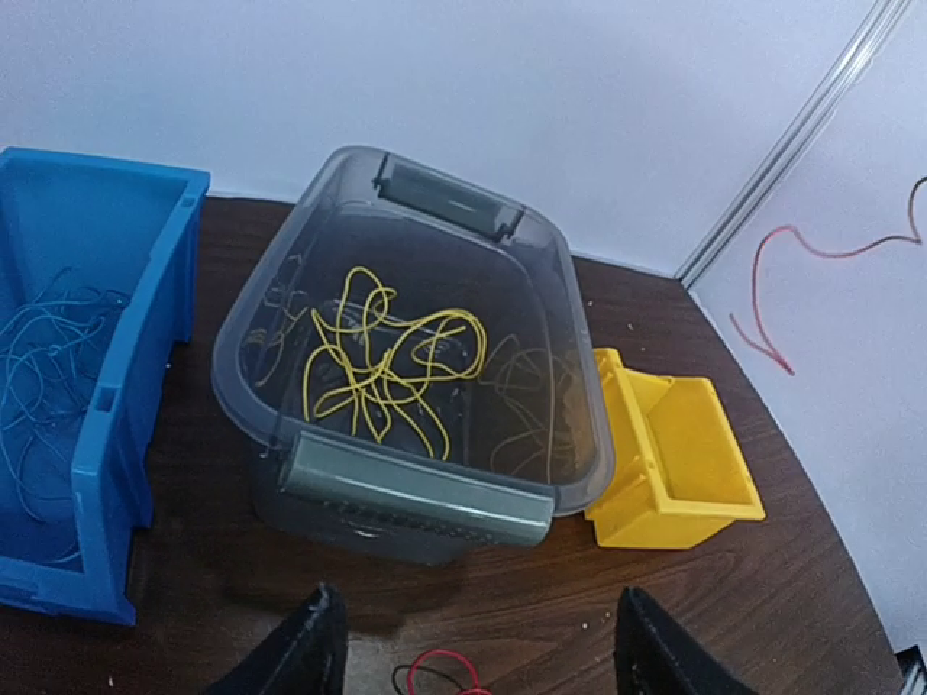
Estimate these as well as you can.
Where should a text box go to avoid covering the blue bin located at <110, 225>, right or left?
right
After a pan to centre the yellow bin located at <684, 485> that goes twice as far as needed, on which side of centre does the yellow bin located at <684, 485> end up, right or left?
left
